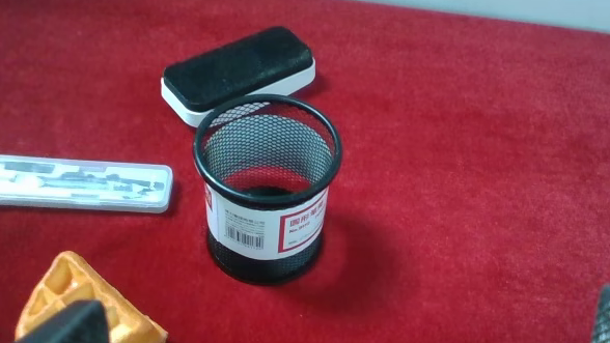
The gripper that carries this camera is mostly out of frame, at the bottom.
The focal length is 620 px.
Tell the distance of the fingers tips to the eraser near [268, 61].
roughly 42.8 centimeters
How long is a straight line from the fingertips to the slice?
roughly 30.3 centimeters
